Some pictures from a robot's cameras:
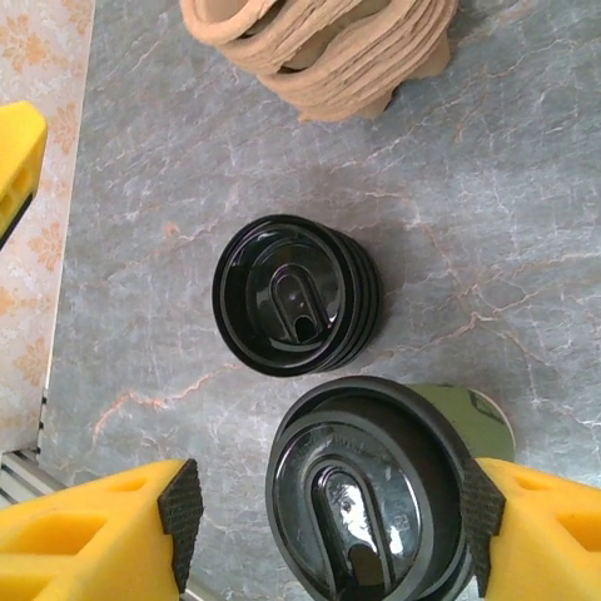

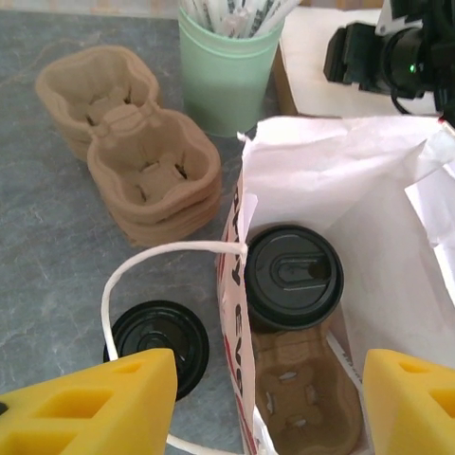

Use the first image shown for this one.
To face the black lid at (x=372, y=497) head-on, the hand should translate 15 millimeters right and 61 millimeters down.
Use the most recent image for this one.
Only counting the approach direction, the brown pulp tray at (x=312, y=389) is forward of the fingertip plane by 201 millimeters.
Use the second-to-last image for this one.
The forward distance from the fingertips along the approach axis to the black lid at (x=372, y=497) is 50 millimeters.
